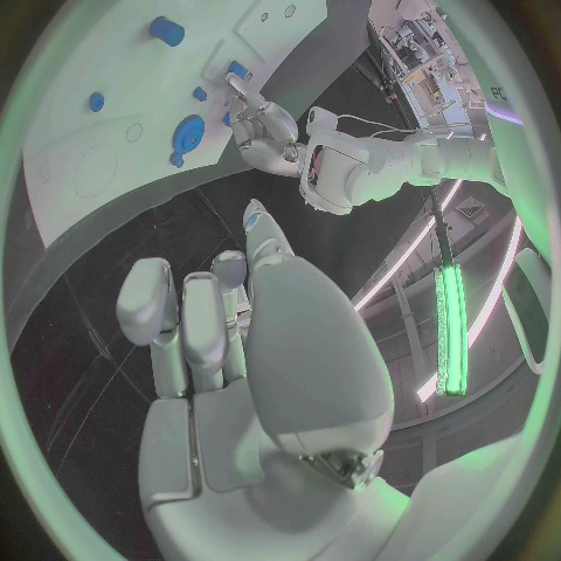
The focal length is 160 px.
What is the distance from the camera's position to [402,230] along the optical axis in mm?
1065

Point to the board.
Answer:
[105, 142]

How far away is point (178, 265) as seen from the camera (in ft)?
2.251

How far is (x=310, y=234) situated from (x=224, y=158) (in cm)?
79.4

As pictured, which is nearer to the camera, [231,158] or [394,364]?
[231,158]

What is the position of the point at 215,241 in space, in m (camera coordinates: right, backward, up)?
(-0.339, -0.846, 0.175)

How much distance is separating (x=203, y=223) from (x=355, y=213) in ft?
3.322

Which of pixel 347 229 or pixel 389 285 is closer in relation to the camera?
pixel 347 229

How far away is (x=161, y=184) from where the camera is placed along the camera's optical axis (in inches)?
9.50

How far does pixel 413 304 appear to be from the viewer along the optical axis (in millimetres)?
2150

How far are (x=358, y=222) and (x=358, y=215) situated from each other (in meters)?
0.042

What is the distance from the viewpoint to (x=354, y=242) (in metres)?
1.100

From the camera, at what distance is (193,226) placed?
74.7cm

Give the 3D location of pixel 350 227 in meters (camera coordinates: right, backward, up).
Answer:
(0.550, -1.062, 0.311)

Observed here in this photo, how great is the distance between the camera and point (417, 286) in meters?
2.201

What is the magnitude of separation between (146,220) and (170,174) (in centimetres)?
47.8

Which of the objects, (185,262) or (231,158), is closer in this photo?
(231,158)

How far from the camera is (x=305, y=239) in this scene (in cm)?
108.7
